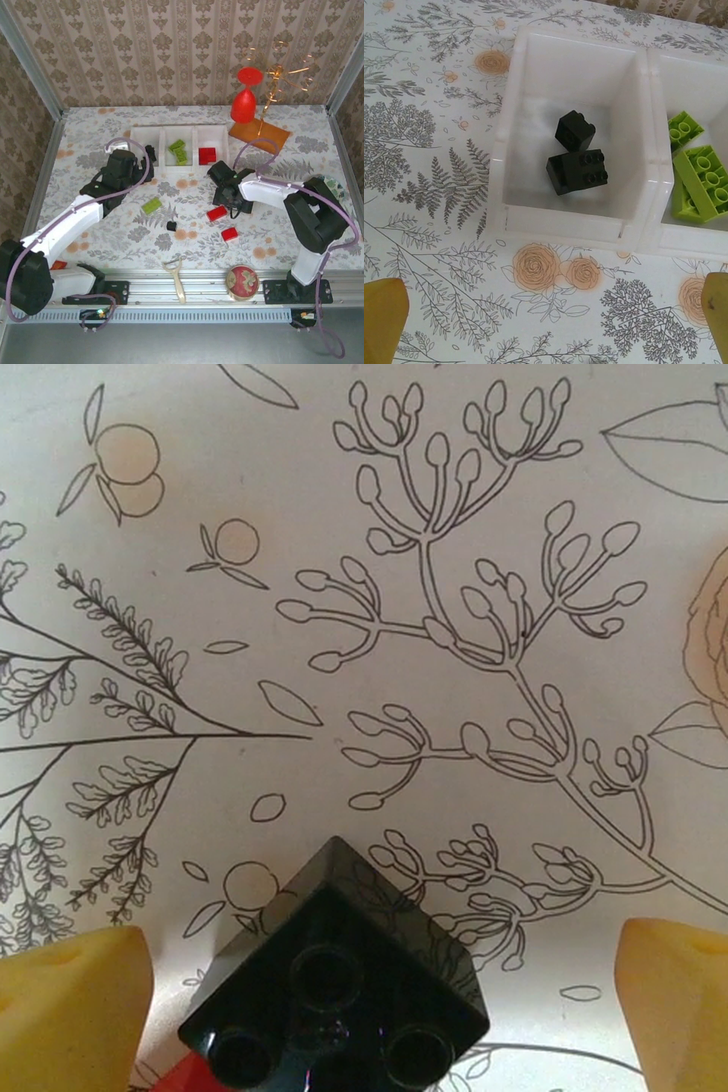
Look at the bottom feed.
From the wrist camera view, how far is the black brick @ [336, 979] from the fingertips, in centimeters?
About 2cm.
